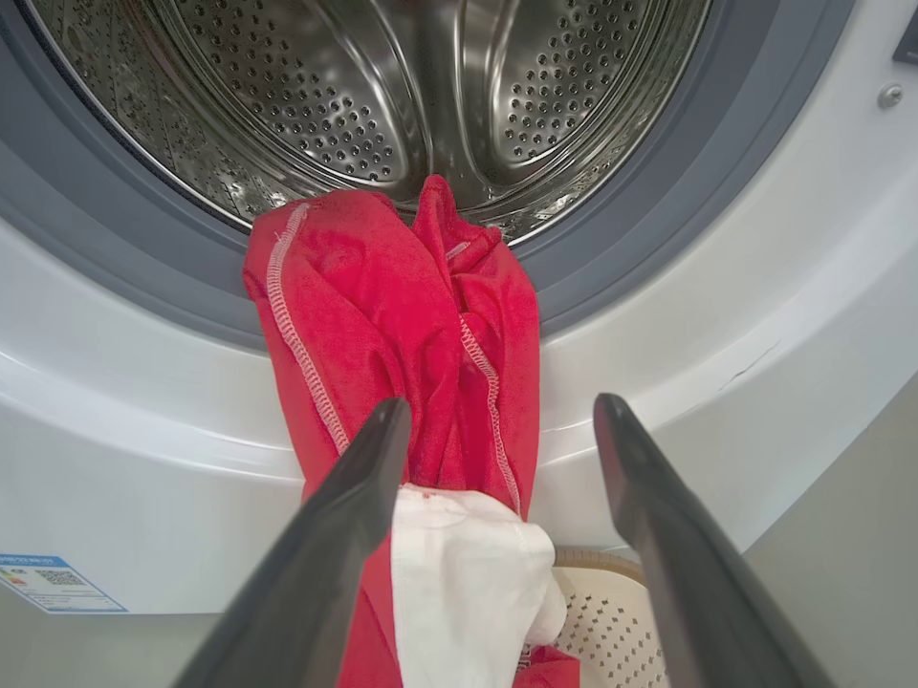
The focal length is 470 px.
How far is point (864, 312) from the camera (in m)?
0.209
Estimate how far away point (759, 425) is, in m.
0.259
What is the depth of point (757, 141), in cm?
16.8
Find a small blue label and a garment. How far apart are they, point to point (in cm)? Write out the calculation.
Small blue label: at (47, 581), depth ≈ 33.1 cm
Garment: at (396, 302), depth ≈ 19.8 cm
Difference across the image ≈ 35.4 cm
Depth difference = 33.1 − 19.8 = 13.3 cm
Distance = √(difference across the image² + depth difference²) = √(35.4² + 13.3²) = 37.8 cm
